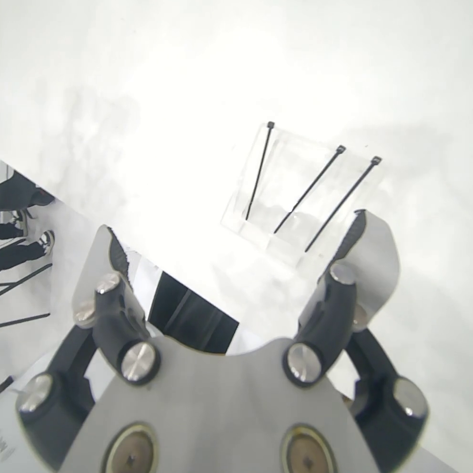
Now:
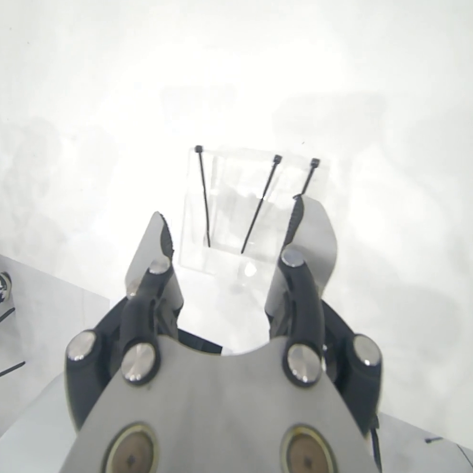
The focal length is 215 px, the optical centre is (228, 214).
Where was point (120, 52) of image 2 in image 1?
[209, 46]
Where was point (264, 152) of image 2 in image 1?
[323, 149]
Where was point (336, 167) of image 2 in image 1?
[392, 172]
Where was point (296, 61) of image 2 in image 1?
[372, 69]
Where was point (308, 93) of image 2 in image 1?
[378, 100]
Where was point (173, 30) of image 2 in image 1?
[260, 32]
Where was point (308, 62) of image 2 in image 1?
[383, 71]
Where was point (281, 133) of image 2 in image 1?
[344, 133]
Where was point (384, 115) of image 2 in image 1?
[452, 129]
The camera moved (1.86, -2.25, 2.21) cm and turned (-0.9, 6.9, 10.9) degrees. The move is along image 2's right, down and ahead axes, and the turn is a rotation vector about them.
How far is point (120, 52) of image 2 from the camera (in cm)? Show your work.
Match in image 1: (209, 46)
Lens distortion: small
Without the rotation = (209, 46) rotated by (0.9, -6.9, -10.9) degrees = (149, 45)
Shift in x = 149 − 120 = 29 px
Pixels from centre = 149 − 228 = -79 px
Depth = (focal length × move right − pixels from centre × move ahead) ÷ shift = (215 × 1.86 − (-79) × 2.21) ÷ 29 = (399.9 − (-174.59)) ÷ 29 = 574.49 ÷ 29 = 19.8 cm
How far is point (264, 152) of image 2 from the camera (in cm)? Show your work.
Match in image 1: (323, 149)
Lens distortion: small
Without the rotation = (323, 149) rotated by (0.9, -6.9, -10.9) degrees = (280, 134)
Shift in y = 134 − 152 = -18 px
Pixels from centre = 134 − 214 = -80 px
Depth = (focal length × move down − pixels from centre × move ahead) ÷ shift = (215 × (-2.25) − (-80) × 2.21) ÷ (-18) = (-483.75 − (-176.8)) ÷ (-18) = -306.95 ÷ (-18) = 17.1 cm
